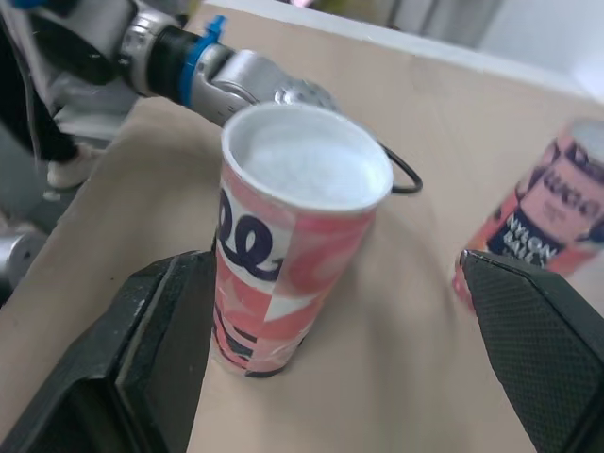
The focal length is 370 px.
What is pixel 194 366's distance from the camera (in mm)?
78

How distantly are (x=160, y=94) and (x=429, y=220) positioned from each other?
0.266 meters

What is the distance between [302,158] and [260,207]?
0.035 metres

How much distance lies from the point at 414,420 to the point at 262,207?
17.7 cm

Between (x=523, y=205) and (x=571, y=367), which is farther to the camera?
(x=523, y=205)

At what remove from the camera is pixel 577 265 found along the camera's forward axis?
0.787ft

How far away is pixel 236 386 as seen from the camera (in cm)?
21.7

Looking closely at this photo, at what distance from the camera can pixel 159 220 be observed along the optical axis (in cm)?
28.3

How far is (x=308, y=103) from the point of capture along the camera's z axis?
0.282m

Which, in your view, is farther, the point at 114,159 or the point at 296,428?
the point at 114,159

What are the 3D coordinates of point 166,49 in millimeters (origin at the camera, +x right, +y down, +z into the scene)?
(-102, -132, 275)

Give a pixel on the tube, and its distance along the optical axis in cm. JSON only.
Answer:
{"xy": [292, 245], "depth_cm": 13.8}

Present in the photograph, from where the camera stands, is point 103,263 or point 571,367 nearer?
point 571,367

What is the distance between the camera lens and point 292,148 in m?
0.155

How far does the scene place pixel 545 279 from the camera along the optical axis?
7.5cm

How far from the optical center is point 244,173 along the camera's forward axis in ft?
0.423

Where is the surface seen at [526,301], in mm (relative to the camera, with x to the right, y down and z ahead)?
(46, 15, 76)

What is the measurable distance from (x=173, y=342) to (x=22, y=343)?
0.647ft
